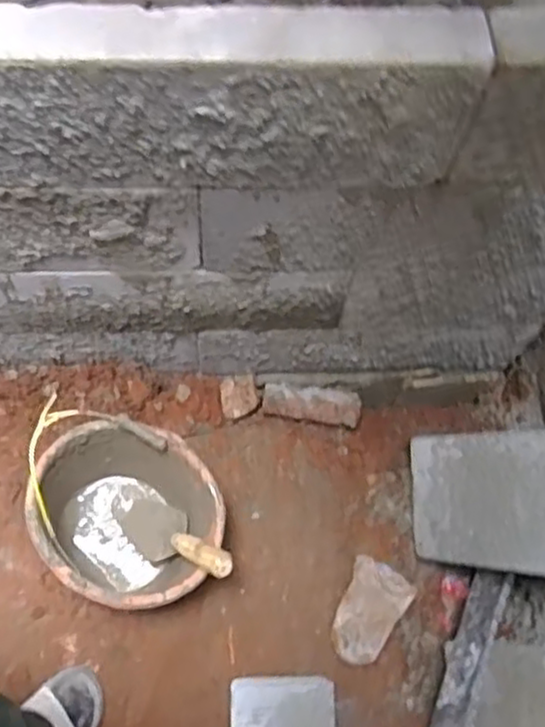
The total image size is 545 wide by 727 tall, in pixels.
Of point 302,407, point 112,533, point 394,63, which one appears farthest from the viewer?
point 302,407

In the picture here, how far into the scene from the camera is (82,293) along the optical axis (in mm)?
1069

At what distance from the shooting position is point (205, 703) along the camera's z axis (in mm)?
1183

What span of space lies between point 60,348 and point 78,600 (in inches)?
16.31

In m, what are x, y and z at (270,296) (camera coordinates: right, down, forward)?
(-0.003, -0.101, 1.091)

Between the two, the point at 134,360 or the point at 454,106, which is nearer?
the point at 454,106

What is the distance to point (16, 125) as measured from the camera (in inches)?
28.50

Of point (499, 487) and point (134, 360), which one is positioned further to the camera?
point (134, 360)

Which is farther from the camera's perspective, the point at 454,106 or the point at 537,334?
the point at 537,334

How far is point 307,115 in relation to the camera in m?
0.732

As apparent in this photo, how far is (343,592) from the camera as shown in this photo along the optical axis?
4.022 ft

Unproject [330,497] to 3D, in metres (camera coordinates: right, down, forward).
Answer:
(0.102, 0.234, 1.293)

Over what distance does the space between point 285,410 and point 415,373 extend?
262mm

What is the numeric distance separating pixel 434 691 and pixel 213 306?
0.700 m

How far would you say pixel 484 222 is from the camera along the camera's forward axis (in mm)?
949

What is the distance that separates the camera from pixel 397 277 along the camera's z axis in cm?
106.7

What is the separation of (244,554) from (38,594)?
0.342 meters

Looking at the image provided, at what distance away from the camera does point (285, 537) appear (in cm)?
127.6

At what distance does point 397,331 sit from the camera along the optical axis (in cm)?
123.7

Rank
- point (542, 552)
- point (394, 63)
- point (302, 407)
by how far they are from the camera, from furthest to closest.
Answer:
point (302, 407)
point (542, 552)
point (394, 63)

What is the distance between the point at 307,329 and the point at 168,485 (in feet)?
1.153

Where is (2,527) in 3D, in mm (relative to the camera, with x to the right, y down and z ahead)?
(-446, 269, 1196)

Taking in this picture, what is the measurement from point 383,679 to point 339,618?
11.0 cm
